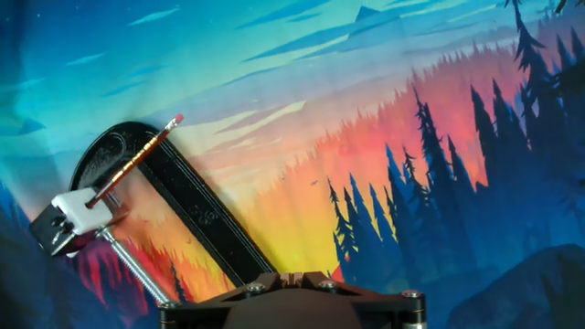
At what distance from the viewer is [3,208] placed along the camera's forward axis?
52.6 centimetres

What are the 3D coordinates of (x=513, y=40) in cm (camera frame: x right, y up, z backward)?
(20.6, 12.3, -39.4)

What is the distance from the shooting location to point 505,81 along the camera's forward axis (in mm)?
400

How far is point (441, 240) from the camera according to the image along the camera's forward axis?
433 millimetres

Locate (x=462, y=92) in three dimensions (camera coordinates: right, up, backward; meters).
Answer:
(0.164, 0.077, -0.409)

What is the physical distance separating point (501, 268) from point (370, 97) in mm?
221

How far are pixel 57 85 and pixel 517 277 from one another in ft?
1.82

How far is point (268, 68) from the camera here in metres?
0.44

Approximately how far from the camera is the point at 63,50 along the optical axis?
19.01 inches

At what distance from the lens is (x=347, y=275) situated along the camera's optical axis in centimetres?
45.6

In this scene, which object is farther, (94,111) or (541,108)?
(94,111)

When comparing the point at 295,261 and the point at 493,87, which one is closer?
the point at 493,87

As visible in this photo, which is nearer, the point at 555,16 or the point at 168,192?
the point at 555,16

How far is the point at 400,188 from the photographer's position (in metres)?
0.43

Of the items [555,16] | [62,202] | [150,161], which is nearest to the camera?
[555,16]

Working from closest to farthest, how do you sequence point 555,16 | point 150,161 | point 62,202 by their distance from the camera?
point 555,16
point 62,202
point 150,161

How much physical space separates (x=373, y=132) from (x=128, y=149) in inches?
10.73

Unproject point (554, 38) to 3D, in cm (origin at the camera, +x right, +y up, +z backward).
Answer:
(24.2, 12.3, -38.7)

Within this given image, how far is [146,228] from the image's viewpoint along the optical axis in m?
0.49

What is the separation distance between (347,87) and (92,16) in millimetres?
301

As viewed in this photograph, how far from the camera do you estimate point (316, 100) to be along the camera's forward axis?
1.433 ft

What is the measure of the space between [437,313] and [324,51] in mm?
303

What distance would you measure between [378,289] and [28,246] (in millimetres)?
436
